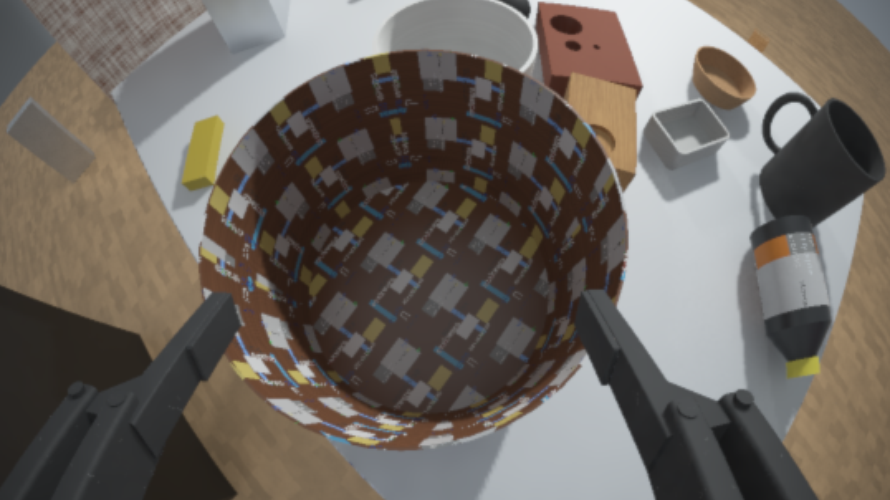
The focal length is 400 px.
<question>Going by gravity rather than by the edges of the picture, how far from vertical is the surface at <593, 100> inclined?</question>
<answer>90 degrees</answer>
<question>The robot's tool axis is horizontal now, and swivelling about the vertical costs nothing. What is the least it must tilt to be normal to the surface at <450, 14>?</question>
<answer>2 degrees</answer>
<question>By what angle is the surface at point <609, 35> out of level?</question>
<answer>0 degrees</answer>
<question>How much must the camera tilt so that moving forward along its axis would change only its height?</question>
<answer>21 degrees</answer>
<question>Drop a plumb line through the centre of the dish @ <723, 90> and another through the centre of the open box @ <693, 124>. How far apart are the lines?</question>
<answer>11.4 cm</answer>
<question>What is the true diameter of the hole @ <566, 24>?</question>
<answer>3.4 cm</answer>
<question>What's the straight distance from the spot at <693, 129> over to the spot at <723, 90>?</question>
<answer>6.0 cm</answer>
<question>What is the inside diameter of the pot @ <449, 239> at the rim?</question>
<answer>19.1 cm</answer>
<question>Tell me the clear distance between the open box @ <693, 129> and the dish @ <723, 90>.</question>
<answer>3.2 cm</answer>
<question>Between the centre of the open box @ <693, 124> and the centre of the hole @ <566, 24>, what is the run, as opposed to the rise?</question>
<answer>15.6 cm</answer>
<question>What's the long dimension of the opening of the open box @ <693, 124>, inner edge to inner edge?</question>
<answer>7.1 cm</answer>
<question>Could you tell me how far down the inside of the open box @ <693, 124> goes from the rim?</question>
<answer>2.4 cm</answer>
